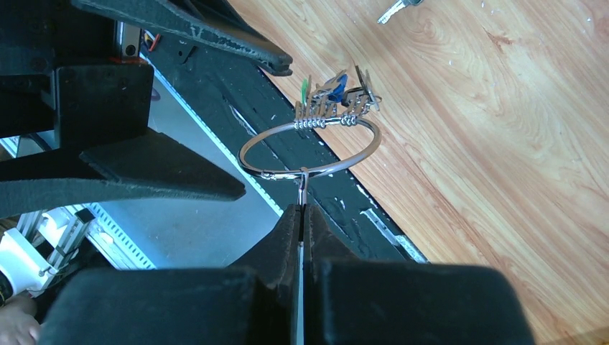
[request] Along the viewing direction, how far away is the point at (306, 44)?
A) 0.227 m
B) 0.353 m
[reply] B)
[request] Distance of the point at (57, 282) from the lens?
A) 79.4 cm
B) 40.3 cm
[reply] A)
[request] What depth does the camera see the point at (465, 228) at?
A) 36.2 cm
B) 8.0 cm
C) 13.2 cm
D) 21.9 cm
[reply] A)
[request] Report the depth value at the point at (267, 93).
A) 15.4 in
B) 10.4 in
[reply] A)
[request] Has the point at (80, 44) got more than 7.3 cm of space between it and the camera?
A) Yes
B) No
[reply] A)
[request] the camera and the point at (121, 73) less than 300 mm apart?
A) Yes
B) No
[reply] A)
